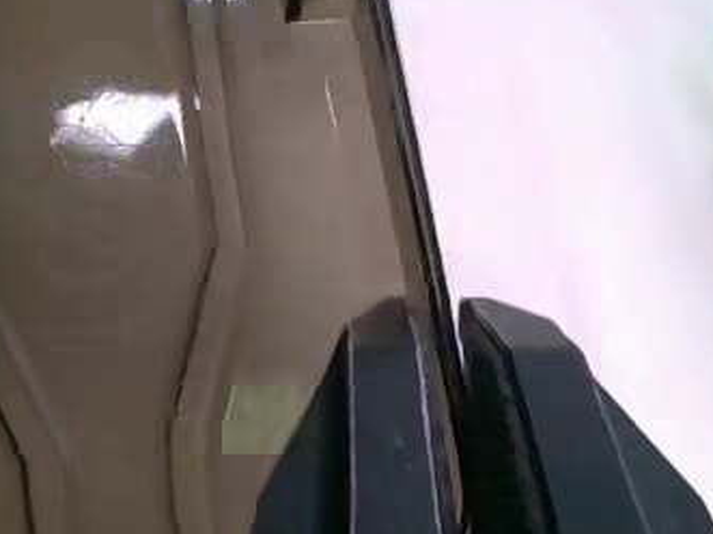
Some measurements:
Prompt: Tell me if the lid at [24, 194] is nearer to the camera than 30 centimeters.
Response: yep

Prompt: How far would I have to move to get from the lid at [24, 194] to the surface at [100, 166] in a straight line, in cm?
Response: 1.1 centimeters

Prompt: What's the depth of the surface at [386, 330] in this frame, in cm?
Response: 8.5 centimeters

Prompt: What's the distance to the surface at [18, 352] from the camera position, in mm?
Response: 105 millimeters

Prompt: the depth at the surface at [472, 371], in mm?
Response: 81 millimeters

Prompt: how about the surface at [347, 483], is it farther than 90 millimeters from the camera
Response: nope

